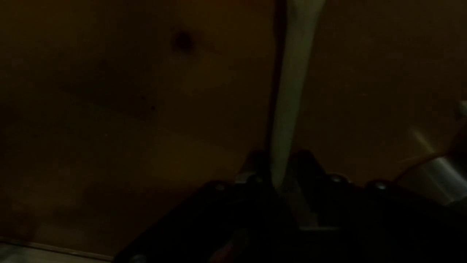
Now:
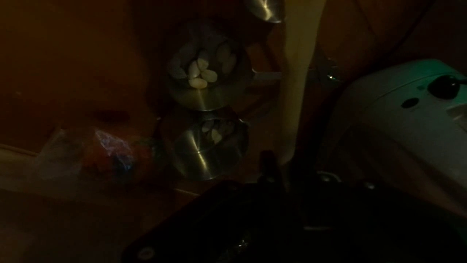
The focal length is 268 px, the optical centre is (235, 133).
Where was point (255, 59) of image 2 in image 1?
out of view
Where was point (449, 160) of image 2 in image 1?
out of view
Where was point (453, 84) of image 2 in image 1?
out of view
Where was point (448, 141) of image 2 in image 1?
out of view
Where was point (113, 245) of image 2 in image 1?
out of view
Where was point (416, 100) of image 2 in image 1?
out of view
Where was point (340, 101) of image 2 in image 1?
out of view
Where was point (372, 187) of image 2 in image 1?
on the gripper
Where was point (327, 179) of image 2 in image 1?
on the gripper
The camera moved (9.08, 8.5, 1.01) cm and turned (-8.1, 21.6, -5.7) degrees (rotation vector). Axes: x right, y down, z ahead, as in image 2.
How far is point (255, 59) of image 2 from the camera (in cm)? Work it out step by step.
Match in image 1: out of view, so can't triangulate
Estimated depth ≈ 25.3 cm
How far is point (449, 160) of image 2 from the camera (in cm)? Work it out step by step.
Match in image 1: out of view, so can't triangulate
Estimated depth ≈ 21.8 cm
